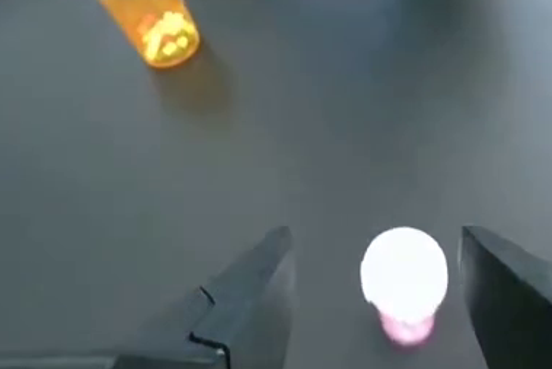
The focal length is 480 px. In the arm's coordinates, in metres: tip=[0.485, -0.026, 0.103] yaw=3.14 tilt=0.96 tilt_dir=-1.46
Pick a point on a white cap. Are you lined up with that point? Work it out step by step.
White cap: at (401, 280)
Spot straight below the gripper: (401, 309)
Offset right in the picture ≈ 0.000 m
Offset up in the picture ≈ 0.008 m
Picture right, in the arm's axes = (cos(yaw), sin(yaw)) = (cos(3.14), sin(3.14)) = (-1.000, 0.002)
Picture up, in the arm's axes = (-sin(yaw), cos(yaw)) = (-0.002, -1.000)
Move = offset right * picture right + offset up * picture up = 0.000 * (-1.000, 0.002) + 0.008 * (-0.002, -1.000) = (0.000, -0.008) m
New position = tip + move = (0.485, -0.026) + (0.000, -0.008) = (0.485, -0.034) m
Length of the move = sqrt(0.000^2 + (-0.008)^2) = 0.008 m
Lined up (within 0.02 m)? 0.008 < 0.02, so yes
